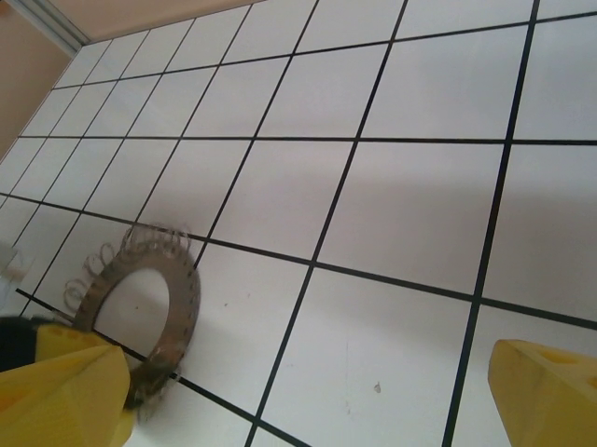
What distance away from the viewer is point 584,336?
0.538 feet

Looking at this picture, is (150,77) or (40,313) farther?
(150,77)

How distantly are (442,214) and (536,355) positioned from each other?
0.488 feet

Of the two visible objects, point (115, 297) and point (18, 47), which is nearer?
point (115, 297)

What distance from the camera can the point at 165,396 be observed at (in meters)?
0.249

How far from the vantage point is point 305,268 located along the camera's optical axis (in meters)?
0.245

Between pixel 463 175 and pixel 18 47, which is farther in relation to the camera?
pixel 18 47

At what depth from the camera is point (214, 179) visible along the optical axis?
0.328 m

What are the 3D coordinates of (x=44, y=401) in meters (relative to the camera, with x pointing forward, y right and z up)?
(0.066, -0.046, -0.031)

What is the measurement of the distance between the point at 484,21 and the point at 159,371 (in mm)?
348

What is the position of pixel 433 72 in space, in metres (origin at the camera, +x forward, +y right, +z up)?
(0.270, 0.100, 0.115)

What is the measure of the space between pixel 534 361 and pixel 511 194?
0.511 feet

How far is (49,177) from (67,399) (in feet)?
1.652

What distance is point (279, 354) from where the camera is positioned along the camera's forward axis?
0.226m

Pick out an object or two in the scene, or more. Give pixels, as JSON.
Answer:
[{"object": "keyring", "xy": [185, 304]}]

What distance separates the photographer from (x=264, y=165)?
12.06 inches

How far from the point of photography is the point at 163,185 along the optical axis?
14.06 inches

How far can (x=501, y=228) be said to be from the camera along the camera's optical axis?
0.657 feet
